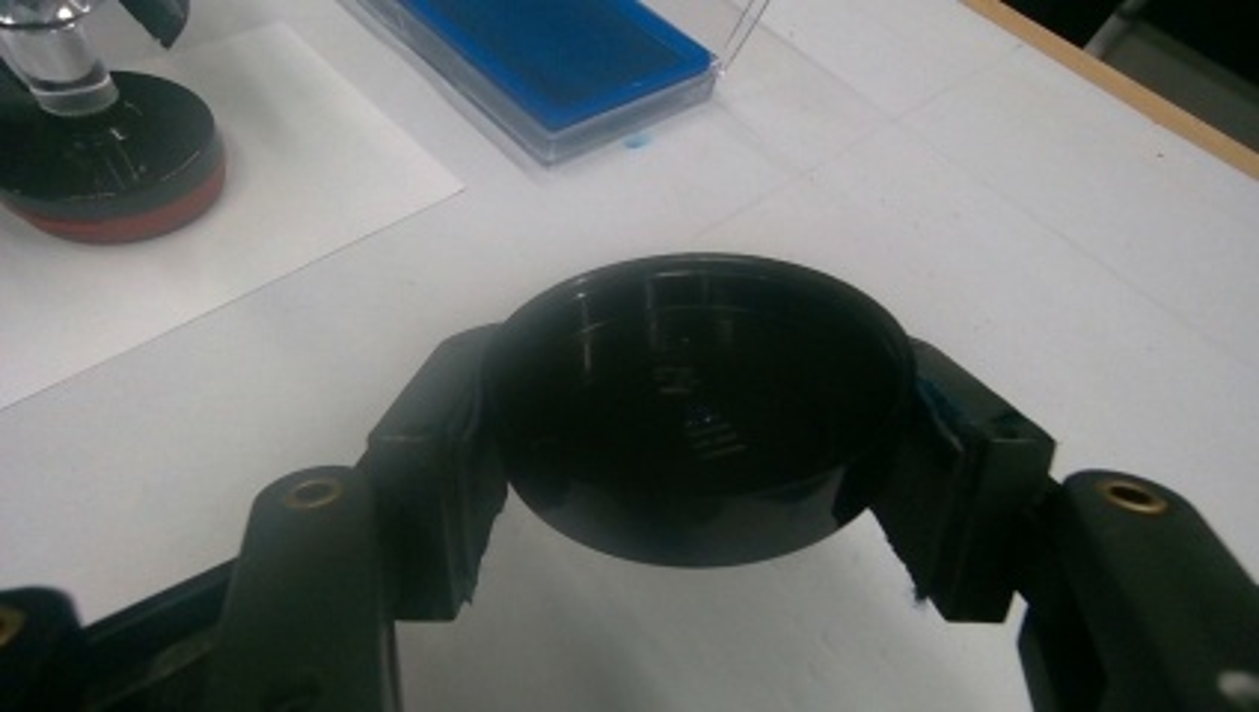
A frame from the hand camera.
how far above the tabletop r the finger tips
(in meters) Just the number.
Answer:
0.05
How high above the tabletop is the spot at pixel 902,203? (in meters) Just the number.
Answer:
0.00
